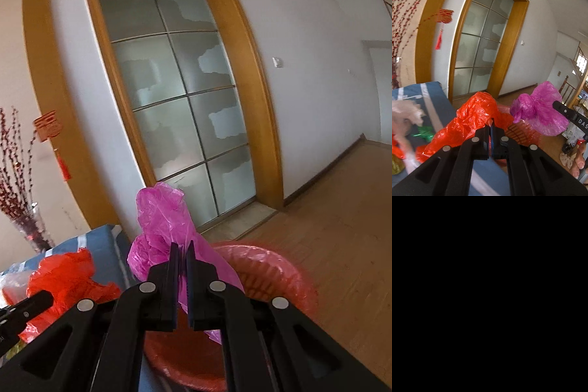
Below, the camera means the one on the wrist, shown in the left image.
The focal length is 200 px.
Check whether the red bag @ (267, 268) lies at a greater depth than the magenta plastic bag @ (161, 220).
Yep
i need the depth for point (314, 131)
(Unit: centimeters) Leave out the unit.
166.0
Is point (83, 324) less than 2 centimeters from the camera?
Nope
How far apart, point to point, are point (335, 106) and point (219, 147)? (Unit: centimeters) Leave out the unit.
166.5
